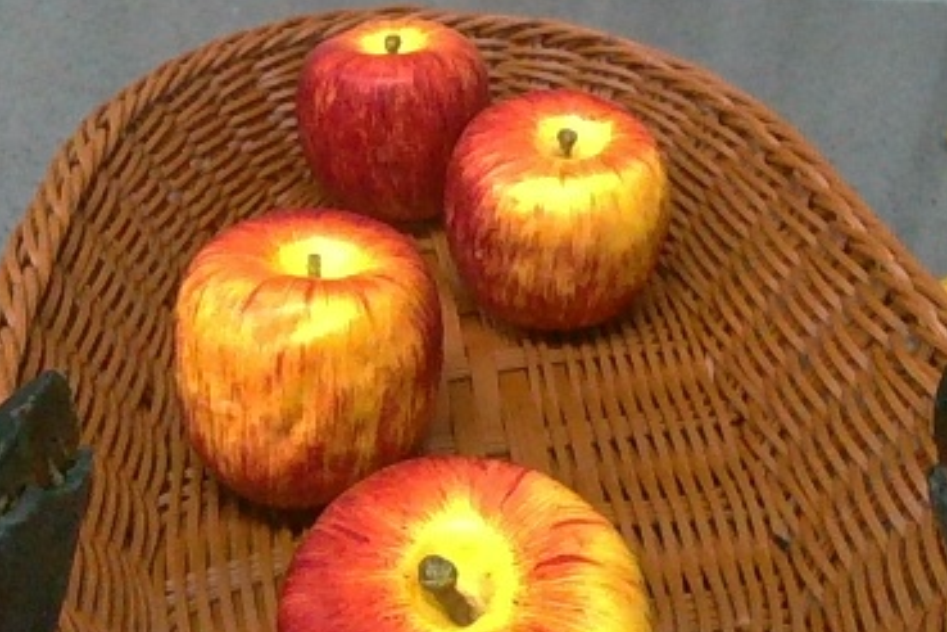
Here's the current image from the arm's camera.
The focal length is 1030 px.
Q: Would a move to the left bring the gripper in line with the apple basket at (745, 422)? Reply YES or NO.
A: NO.
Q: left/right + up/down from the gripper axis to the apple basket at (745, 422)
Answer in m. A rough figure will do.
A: 0.09 meters to the right, 0.14 meters down.
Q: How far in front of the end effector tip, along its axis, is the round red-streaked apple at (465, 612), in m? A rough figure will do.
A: Approximately 0.03 meters.
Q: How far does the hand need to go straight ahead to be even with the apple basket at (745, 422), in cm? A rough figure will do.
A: Approximately 14 centimeters.
